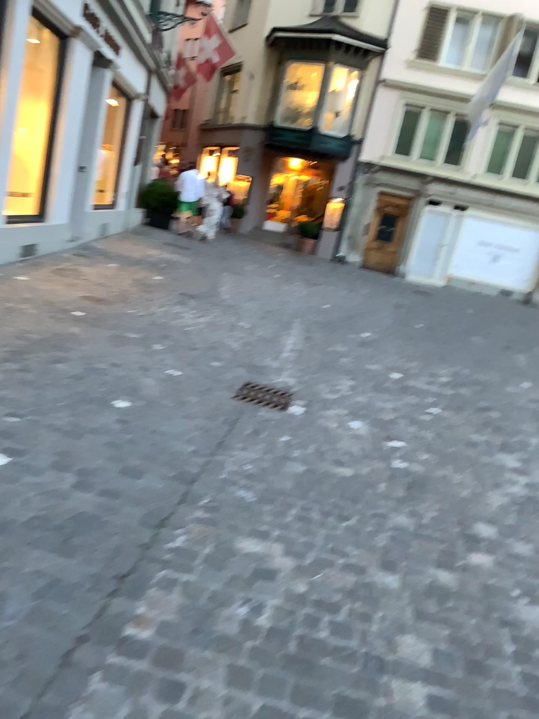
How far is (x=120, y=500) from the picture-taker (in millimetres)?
2383

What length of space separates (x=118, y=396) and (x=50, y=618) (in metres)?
1.81

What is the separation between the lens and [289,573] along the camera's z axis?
2146mm

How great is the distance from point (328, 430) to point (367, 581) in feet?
5.11

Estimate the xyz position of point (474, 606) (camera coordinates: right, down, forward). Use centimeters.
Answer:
(74, 92, 215)

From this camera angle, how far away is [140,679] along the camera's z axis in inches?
61.8

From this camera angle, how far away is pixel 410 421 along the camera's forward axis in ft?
13.6

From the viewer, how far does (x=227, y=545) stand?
2.26 m

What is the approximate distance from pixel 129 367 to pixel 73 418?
3.21 feet

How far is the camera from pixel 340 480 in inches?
118

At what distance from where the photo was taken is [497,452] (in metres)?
3.73

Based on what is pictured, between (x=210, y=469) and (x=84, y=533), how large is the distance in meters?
0.83

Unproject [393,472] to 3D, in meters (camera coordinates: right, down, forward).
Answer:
(0.68, 0.65, 3.23)

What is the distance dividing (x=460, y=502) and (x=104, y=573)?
5.96 ft

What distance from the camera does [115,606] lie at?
1.81m

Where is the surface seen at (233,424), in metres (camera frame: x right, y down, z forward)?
(-0.21, 0.42, 3.45)

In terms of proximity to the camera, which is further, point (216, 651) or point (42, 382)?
point (42, 382)

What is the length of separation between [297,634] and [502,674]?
632 millimetres

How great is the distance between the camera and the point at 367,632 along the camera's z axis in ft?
6.28
